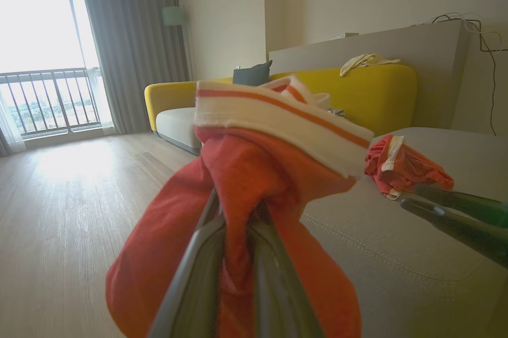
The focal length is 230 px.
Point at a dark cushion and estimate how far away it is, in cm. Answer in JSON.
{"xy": [251, 76], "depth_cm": 180.3}
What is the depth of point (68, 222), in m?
1.142
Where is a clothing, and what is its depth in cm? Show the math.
Position in the image: (398, 167)
Edge pixels: (387, 197), (421, 155)
Span in the image = √((421 − 387)² + (197 − 155)²) = 54 px
True span ≈ 12.1 cm
Depth = focal length × true span ÷ span in the image = 230 × 12.1 ÷ 54 = 51.5 cm
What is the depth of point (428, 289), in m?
0.337
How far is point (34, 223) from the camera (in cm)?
114.6
